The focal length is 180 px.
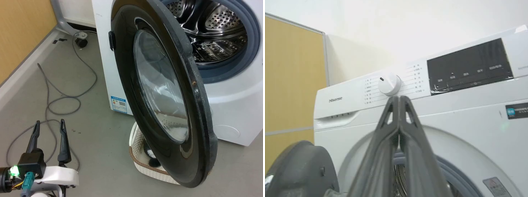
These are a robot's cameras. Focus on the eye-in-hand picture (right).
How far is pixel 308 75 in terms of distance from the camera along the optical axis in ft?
3.788

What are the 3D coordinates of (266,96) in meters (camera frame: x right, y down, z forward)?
(-0.692, -0.010, 0.926)

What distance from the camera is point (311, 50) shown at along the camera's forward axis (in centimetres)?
119.6

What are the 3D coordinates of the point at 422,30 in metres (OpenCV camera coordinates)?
(0.138, -0.360, 0.911)

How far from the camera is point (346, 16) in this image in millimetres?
1199

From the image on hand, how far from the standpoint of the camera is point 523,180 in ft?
0.946

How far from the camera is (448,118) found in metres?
0.355

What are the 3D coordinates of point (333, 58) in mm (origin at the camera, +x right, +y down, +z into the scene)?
(-452, -286, 1255)

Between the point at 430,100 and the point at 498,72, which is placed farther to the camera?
the point at 430,100

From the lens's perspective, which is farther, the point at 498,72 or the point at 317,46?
the point at 317,46

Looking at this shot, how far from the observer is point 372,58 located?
3.543 ft

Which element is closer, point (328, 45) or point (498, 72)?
point (498, 72)

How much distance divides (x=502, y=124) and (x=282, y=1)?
209.9cm

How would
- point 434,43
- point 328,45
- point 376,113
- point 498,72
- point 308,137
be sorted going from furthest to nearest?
point 328,45, point 308,137, point 434,43, point 376,113, point 498,72

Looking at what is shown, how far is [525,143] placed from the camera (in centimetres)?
28.8

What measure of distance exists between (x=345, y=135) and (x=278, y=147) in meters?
0.672

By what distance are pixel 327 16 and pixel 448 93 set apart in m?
1.287

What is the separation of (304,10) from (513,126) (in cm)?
172.0

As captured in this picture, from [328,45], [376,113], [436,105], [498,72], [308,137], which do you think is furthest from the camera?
[328,45]

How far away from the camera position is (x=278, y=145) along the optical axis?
93.8cm

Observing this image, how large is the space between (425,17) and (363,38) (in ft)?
1.380

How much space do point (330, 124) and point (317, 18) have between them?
117.0 cm

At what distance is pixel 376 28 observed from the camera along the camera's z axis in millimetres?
1067
